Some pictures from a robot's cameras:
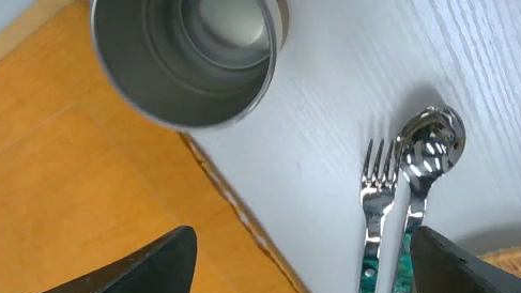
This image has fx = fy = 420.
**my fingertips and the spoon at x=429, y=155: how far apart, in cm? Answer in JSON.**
{"result_cm": 13.3}

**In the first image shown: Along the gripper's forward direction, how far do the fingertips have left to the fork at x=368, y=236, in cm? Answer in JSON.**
{"result_cm": 8.1}

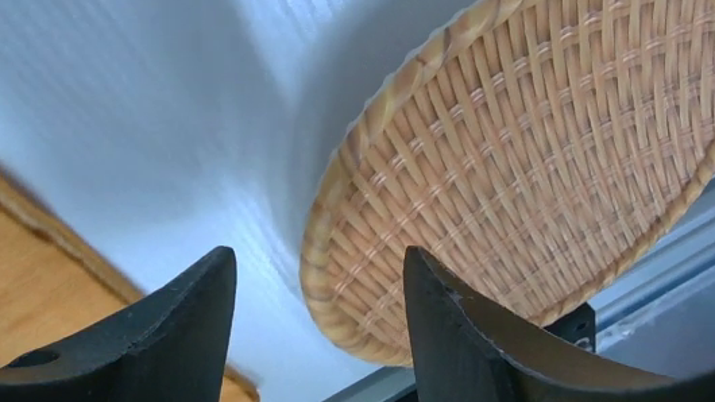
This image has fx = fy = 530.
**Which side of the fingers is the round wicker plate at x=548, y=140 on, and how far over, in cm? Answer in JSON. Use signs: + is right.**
{"right_cm": 8.1}

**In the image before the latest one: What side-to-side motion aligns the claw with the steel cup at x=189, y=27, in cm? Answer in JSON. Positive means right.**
{"right_cm": -6.8}

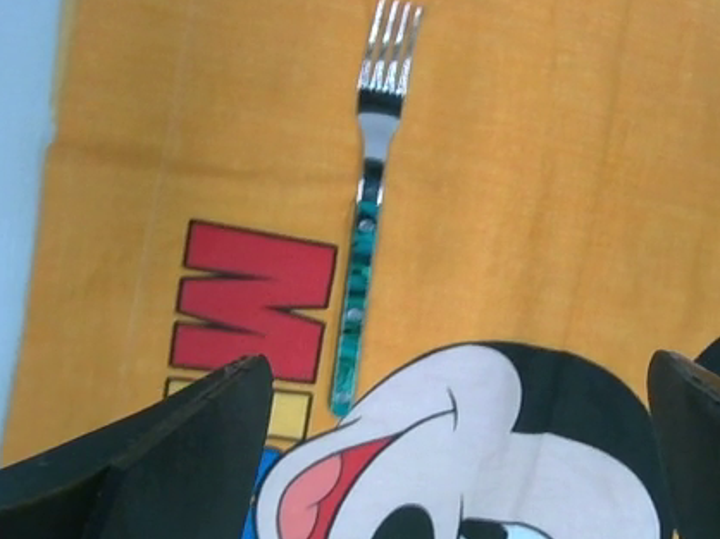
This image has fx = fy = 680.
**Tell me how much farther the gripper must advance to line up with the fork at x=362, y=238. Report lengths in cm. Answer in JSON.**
{"result_cm": 15.9}

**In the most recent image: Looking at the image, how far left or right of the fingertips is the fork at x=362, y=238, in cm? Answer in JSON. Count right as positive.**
{"right_cm": -4.9}

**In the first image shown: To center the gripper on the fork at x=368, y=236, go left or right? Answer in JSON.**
{"result": "right"}

